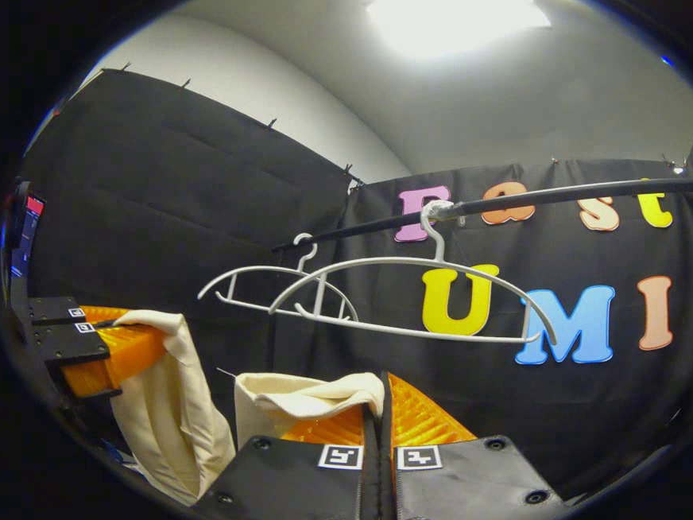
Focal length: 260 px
in the picture how much farther away pixel column 328, row 350 is than the rail located at column 505, row 204
[millimetres] No need to be exact. Digits only. 797
Can you estimate how far the rail located at column 505, row 204 is from pixel column 191, row 327? [millimetres] No need to be exact. Digits only. 1003
Could you estimate how far pixel column 191, row 327 is from the camera? [millimetres] No need to be exact. Digits only. 793
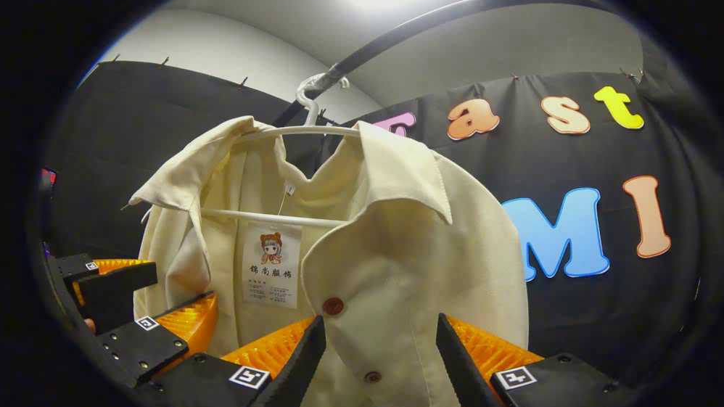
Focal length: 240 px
in the picture how much farther away pixel column 432, row 80 is than pixel column 413, row 154
[millimetres] No need to be exact. Digits only. 2063
Can you estimate how far pixel column 207, row 212 is from the cream shirt located at column 396, row 258? [millimetres] No need to be exact. Digits only. 175
Could you estimate how far the cream shirt located at column 396, row 258 is from the camera? [millimetres] No need to be exact. Digits only. 160
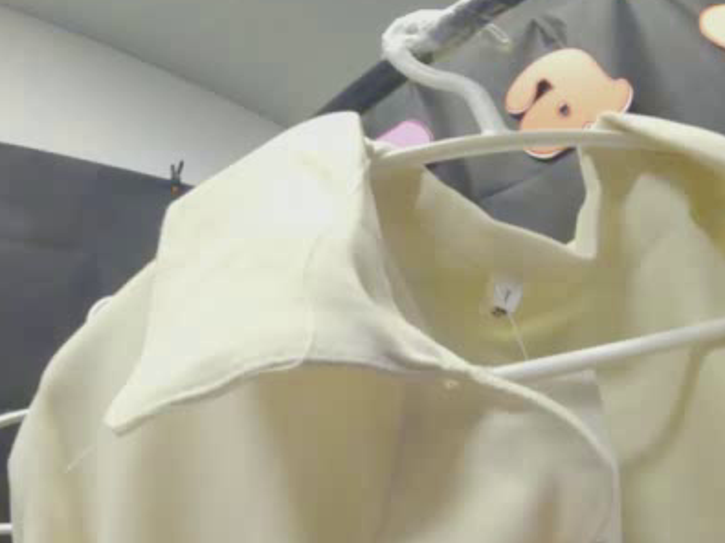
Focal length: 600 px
in the picture how much farther away pixel column 621, row 46 is than pixel column 294, row 230
[millimetres] No need to be exact. Digits only. 832
Can you estimate how far pixel column 621, row 46 is from the cream shirt located at column 336, row 507? [millimetres] No need to be exact. Digits only. 1125
Could you estimate how far the cream shirt located at column 336, row 507 is from the camera? [millimetres] No need to be exact. Digits only. 139
